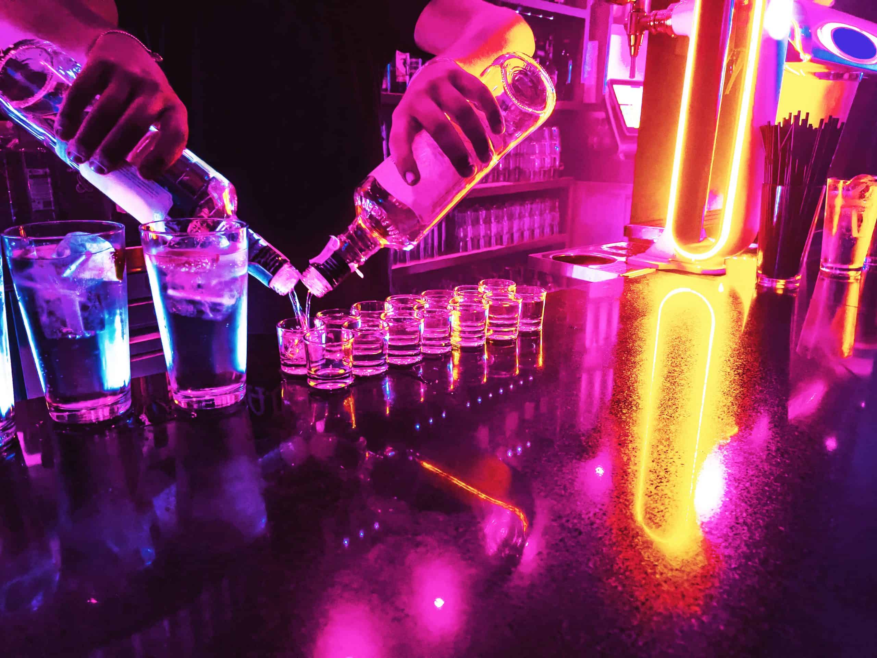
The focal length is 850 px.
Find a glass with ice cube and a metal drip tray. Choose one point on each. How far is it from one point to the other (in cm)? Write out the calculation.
Glass with ice cube: at (200, 306), depth ~ 57.8 cm
Metal drip tray: at (585, 262), depth ~ 147.9 cm
Gap across the image ~ 42.9 cm
Depth gap = 147.9 - 57.8 = 90.1 cm
Distance = sqrt(gap across the image**2 + depth gap**2) = sqrt(42.9**2 + 90.1**2) = 99.8 cm
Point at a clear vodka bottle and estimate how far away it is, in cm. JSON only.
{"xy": [437, 181], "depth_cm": 76.9}
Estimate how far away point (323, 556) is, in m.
0.448
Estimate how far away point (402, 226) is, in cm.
81.7
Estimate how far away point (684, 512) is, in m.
0.487
